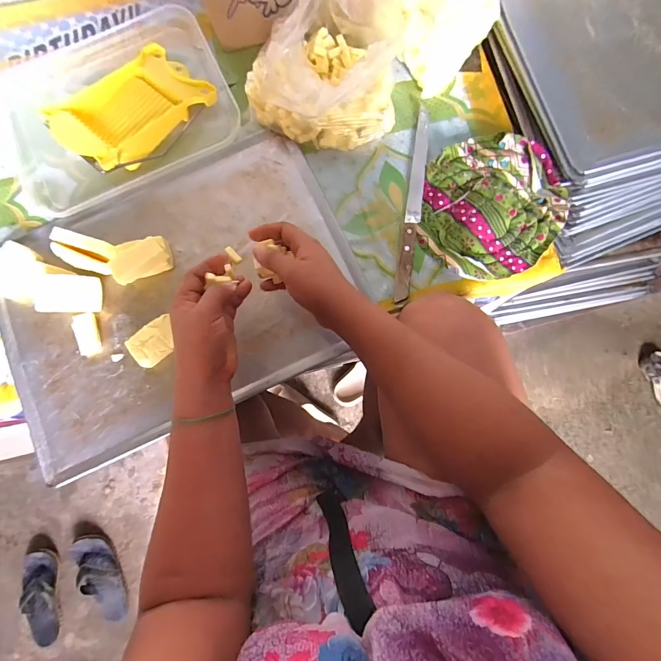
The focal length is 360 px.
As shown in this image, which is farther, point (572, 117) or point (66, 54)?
point (66, 54)

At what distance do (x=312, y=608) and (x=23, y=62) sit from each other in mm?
798

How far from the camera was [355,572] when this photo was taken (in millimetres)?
317

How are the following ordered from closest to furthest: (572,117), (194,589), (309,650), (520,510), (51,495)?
1. (309,650)
2. (520,510)
3. (194,589)
4. (572,117)
5. (51,495)

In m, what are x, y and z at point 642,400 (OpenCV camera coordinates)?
(0.996, 0.223, 1.152)

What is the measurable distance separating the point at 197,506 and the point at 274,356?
197mm

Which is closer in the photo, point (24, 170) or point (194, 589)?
point (194, 589)

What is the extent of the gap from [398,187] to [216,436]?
0.382m

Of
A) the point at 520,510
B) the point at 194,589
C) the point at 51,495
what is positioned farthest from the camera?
the point at 51,495

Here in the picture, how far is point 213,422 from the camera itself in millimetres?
346

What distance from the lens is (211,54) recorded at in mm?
520

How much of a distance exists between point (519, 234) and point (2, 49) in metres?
0.789

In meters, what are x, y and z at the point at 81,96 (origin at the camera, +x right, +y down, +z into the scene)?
(-0.332, -0.312, 0.483)

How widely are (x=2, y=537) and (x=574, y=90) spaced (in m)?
1.888

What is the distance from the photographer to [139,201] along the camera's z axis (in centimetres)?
49.5

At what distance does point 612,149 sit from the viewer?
0.422m

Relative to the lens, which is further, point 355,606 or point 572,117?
point 572,117

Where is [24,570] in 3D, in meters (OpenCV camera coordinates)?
(-0.997, 0.784, 1.181)

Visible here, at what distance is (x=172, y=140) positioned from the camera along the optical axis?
0.502 meters

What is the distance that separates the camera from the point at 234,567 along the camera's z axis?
0.326 metres

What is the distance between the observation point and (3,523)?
1.267m

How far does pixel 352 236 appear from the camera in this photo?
0.476m

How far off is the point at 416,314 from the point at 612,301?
0.586 metres
